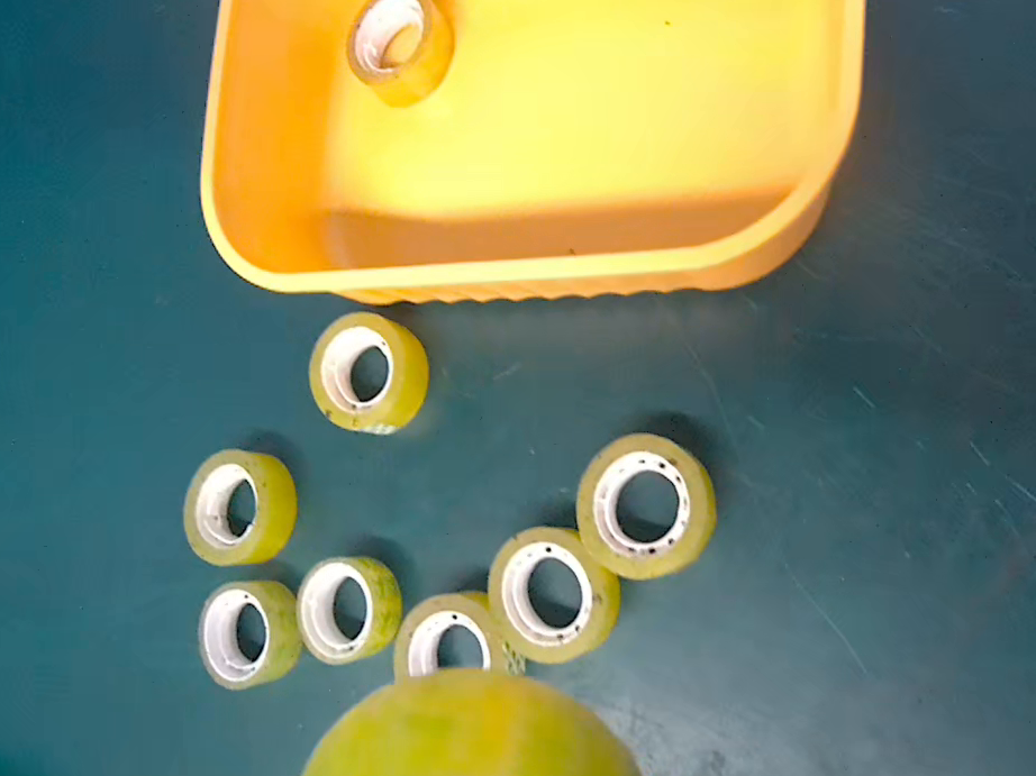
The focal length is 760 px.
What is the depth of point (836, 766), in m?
0.26
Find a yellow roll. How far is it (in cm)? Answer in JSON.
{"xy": [375, 414], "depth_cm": 31.6}
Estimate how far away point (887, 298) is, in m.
0.27
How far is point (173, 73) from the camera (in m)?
0.41
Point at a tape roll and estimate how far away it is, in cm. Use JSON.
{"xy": [637, 457], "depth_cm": 27.8}
